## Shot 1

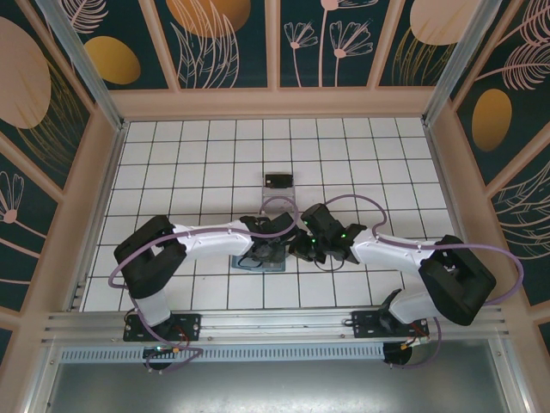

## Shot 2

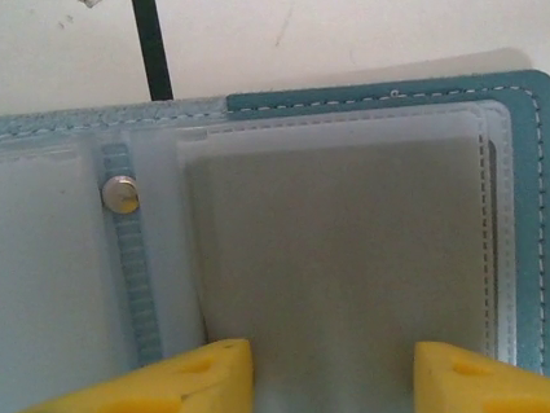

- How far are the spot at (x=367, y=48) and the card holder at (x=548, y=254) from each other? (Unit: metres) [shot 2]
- 0.051m
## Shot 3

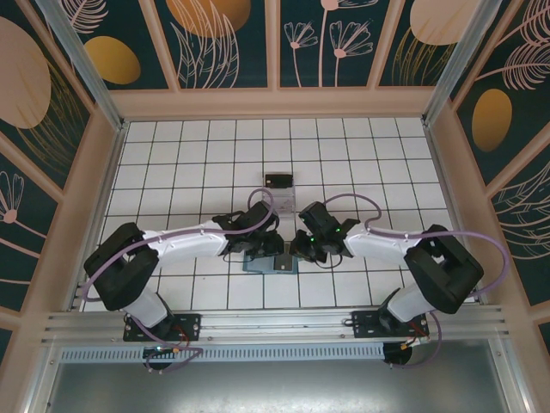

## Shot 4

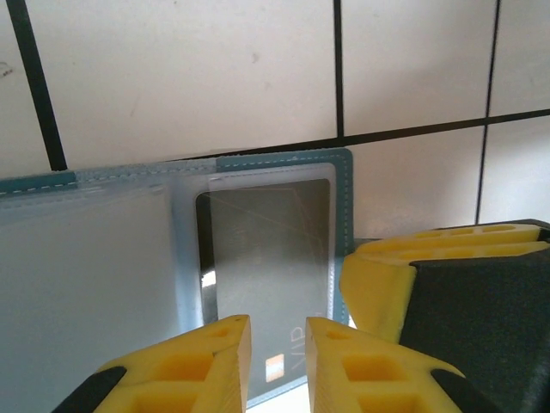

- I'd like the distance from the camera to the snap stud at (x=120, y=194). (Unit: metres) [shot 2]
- 0.090m
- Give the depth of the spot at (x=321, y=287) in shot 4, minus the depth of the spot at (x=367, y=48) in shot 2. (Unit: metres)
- 0.061m
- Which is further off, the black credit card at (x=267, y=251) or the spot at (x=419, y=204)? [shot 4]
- the spot at (x=419, y=204)
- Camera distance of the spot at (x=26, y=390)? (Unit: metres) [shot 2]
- 0.097m
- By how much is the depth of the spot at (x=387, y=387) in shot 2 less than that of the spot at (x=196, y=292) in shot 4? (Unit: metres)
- 0.024m
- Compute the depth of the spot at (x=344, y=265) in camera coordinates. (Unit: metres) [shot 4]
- 0.127m
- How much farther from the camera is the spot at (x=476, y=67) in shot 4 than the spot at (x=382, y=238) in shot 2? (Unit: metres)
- 0.079m
